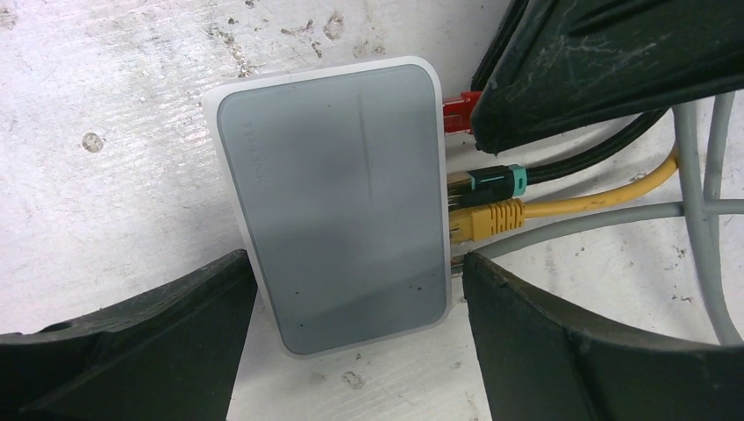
The gap between the jaw tips and the yellow plug at 484,221 is about 2.0 inches.
